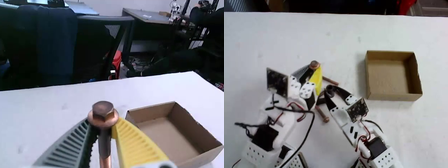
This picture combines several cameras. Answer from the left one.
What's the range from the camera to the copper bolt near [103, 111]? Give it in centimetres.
10.7cm
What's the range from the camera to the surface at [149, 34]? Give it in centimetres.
256.7cm
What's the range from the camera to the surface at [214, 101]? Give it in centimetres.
70.0cm
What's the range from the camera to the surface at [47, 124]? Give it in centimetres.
44.2cm
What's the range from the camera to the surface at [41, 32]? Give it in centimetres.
58.6cm
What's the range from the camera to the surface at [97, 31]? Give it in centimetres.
69.5cm
